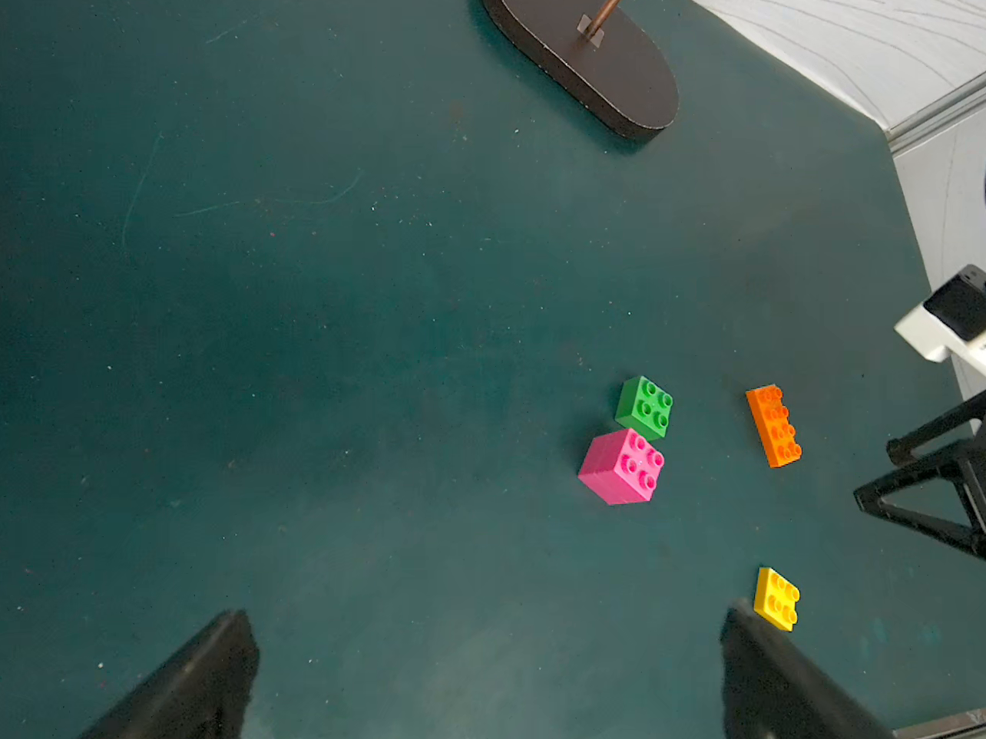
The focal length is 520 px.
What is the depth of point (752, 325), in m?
0.472
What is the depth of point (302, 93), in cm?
32.3
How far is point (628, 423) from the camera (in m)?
0.361
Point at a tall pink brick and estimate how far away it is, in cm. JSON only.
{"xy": [620, 466], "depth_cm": 31.4}
